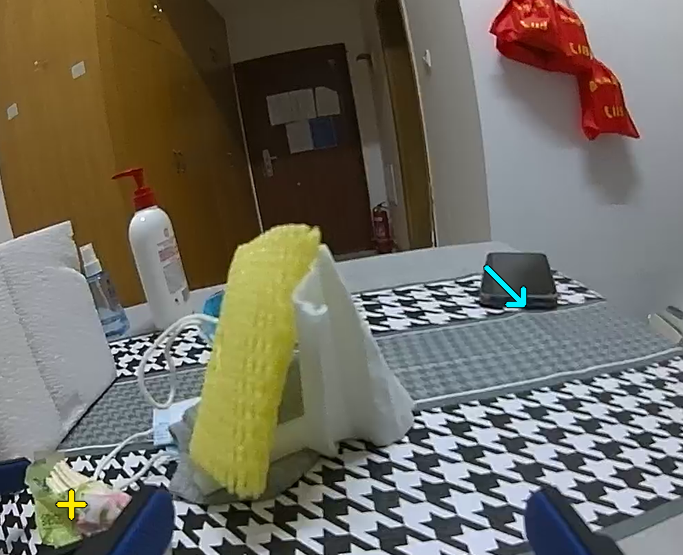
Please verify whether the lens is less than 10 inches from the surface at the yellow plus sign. yes
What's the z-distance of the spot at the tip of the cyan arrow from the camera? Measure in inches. 14.7 inches
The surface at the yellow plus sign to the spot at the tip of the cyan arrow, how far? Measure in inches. 15.1 inches
